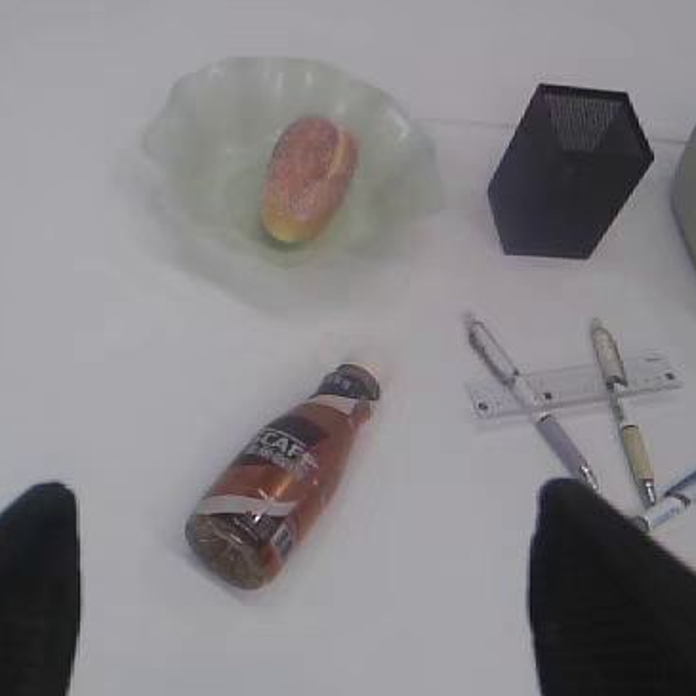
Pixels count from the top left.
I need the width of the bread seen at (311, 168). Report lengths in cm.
around 5.9 centimeters
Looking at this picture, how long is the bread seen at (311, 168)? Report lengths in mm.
around 95 millimeters
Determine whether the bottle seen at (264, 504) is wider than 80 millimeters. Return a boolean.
false
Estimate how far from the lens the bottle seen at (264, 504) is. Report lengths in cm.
around 49.7 centimeters
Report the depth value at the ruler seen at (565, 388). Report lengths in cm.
around 65.5 centimeters
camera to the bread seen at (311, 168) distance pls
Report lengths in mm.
around 661 millimeters
